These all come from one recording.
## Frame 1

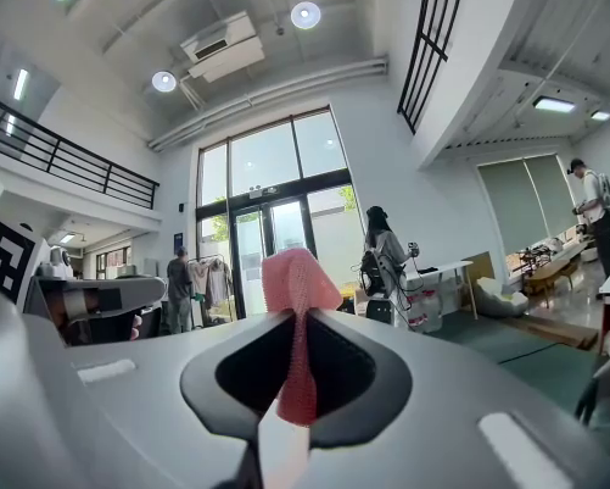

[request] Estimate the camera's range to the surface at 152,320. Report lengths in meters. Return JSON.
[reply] {"result_m": 0.81}
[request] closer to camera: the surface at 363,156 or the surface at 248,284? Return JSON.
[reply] {"result": "surface at 363,156"}
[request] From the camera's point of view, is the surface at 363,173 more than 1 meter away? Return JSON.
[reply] {"result": true}
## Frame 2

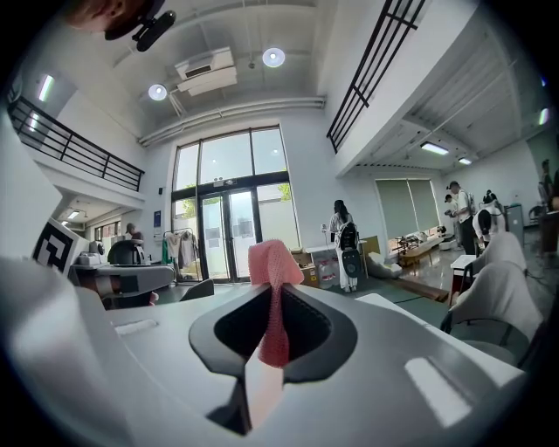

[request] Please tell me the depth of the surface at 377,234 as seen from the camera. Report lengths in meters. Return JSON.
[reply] {"result_m": 2.77}
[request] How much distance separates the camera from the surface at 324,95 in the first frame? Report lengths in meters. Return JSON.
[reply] {"result_m": 3.05}
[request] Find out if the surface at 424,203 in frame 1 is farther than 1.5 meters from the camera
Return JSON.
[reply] {"result": true}
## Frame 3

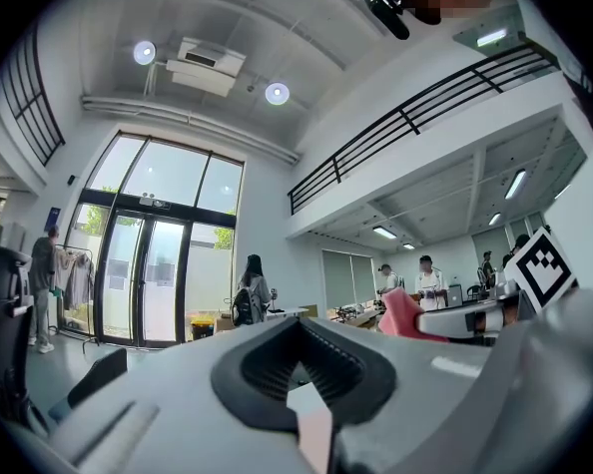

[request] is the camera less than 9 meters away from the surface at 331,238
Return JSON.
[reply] {"result": true}
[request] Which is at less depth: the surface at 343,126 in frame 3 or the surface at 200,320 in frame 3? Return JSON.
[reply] {"result": "surface at 200,320 in frame 3"}
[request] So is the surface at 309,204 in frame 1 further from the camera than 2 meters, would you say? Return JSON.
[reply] {"result": true}
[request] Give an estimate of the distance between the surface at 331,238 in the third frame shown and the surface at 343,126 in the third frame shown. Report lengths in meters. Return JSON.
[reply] {"result_m": 2.92}
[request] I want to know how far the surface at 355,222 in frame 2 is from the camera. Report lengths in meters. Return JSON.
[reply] {"result_m": 2.82}
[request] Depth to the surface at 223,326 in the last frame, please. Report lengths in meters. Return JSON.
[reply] {"result_m": 1.89}
